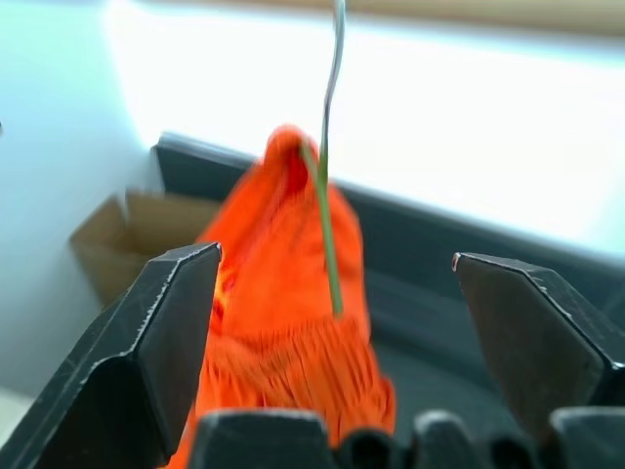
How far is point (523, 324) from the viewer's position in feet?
0.24

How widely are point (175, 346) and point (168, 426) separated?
1.4 cm

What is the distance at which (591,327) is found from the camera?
63mm

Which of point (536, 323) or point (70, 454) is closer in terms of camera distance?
point (70, 454)

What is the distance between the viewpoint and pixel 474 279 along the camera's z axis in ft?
0.31

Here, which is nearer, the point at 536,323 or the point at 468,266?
the point at 536,323

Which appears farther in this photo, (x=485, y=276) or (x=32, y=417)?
(x=485, y=276)

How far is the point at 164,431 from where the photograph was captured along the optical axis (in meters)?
0.07

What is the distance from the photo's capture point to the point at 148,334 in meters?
0.06

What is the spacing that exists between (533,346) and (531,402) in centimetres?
1.0

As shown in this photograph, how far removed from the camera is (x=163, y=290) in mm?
69

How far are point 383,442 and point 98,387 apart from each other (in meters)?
0.04

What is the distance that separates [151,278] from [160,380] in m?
0.02

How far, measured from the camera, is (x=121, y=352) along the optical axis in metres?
0.06

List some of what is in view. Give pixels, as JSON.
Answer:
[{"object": "shorts", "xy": [283, 322]}, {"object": "hanger", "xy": [321, 191]}]

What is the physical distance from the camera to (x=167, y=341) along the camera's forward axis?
0.217ft

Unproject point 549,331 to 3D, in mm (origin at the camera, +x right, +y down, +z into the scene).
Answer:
(43, 18, 68)

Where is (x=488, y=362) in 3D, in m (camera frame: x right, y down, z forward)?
(0.041, 0.029, 0.086)
